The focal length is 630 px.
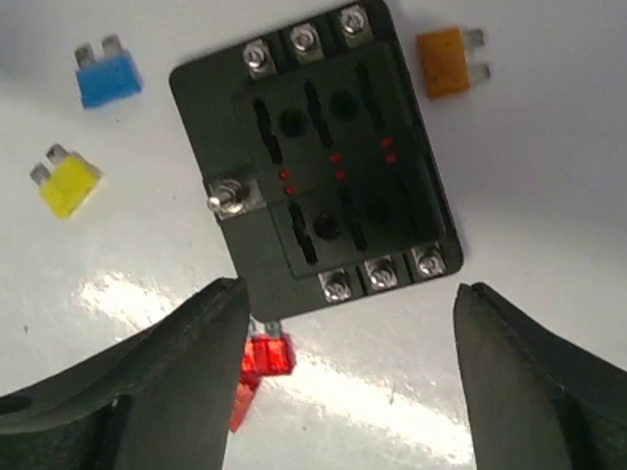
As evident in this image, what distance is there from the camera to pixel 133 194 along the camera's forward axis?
211 millimetres

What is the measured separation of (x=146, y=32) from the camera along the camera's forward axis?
7.75 inches

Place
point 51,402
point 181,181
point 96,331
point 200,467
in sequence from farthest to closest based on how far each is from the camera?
point 96,331 > point 181,181 > point 200,467 > point 51,402

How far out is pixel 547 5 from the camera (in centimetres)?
16.8

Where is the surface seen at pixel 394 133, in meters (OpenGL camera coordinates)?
(0.022, 0.027, -0.167)

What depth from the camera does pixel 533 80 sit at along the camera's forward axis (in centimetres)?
17.4

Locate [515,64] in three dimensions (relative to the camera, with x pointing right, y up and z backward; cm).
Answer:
(5.8, 4.9, -17.4)

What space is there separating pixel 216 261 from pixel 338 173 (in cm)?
5.9

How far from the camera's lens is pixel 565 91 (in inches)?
6.80

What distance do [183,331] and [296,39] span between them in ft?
0.336

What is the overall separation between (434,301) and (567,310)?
4.1 centimetres

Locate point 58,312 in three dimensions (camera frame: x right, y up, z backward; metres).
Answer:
(-0.089, -0.027, -0.228)

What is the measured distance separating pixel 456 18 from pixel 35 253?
0.160 meters

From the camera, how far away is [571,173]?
0.177 m

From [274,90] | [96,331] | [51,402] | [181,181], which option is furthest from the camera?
[96,331]

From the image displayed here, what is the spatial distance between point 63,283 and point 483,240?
144 millimetres

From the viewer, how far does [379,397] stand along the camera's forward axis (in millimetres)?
208

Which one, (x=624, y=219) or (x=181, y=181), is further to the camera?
(x=181, y=181)

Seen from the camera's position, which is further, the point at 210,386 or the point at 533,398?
the point at 210,386

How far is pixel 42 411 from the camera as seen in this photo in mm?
74

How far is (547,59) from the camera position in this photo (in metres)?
0.172
